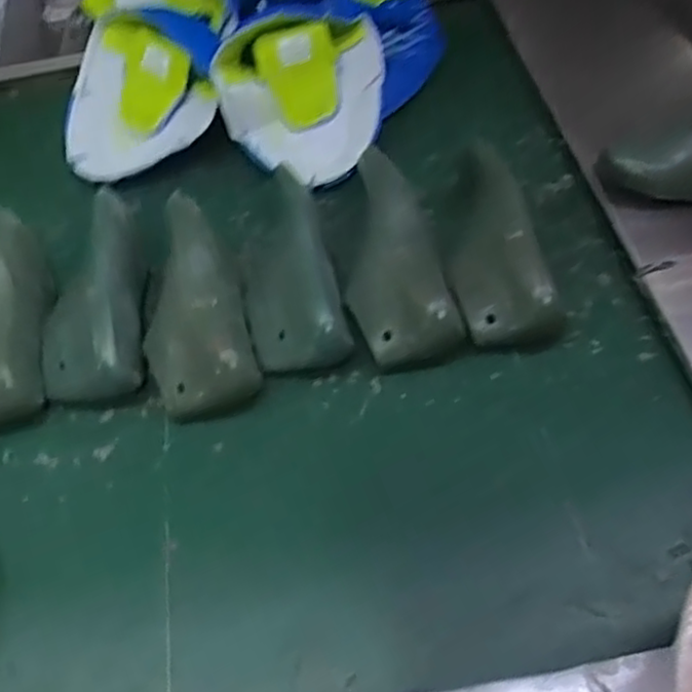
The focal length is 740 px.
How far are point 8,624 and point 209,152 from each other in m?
0.495

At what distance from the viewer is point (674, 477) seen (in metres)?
0.570

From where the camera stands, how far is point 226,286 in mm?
670

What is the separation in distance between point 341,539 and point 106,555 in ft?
0.601

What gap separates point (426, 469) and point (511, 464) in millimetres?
68

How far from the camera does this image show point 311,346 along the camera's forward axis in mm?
637

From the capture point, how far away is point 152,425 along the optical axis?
0.641m

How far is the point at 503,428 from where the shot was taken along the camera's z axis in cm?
60.8

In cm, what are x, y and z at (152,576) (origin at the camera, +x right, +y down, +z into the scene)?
(-14.7, 17.5, 56.2)

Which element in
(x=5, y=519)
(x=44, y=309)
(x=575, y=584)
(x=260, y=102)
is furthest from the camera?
(x=260, y=102)

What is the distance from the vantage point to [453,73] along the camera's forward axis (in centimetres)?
86.6

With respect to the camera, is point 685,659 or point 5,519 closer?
point 685,659

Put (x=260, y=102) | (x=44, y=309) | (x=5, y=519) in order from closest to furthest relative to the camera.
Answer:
(x=5, y=519) < (x=44, y=309) < (x=260, y=102)

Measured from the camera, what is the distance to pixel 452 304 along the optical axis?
0.636 metres

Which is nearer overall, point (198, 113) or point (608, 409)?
point (608, 409)

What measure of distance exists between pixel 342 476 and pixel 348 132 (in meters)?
0.396

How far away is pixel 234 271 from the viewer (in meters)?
0.702

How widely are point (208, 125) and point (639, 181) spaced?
44.3cm

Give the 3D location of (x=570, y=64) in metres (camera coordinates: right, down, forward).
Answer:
(0.309, -0.389, 1.019)

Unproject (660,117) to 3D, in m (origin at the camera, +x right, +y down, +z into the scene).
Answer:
(0.379, -0.275, 0.891)

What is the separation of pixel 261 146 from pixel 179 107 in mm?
104

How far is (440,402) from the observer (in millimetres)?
630

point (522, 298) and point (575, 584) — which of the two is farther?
point (522, 298)
